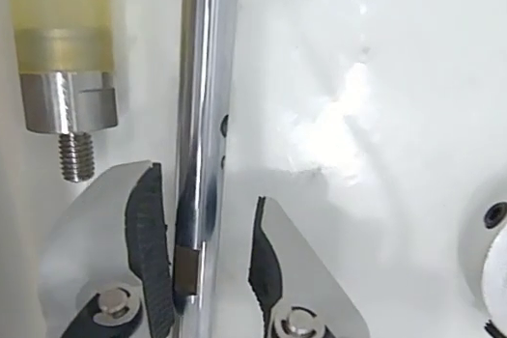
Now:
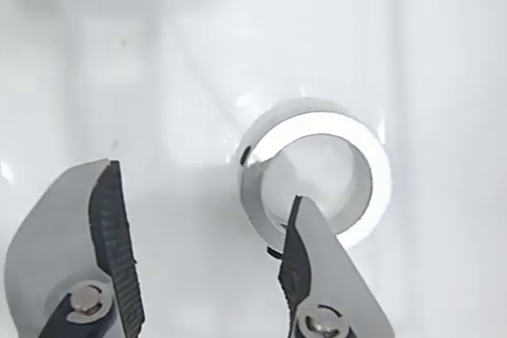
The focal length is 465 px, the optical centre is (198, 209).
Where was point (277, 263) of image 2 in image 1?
out of view
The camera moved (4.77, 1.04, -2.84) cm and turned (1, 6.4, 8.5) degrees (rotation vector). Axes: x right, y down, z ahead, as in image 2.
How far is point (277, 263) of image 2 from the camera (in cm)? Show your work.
Match in image 1: out of view, so can't triangulate
Depth by eye ≈ 17.3 cm
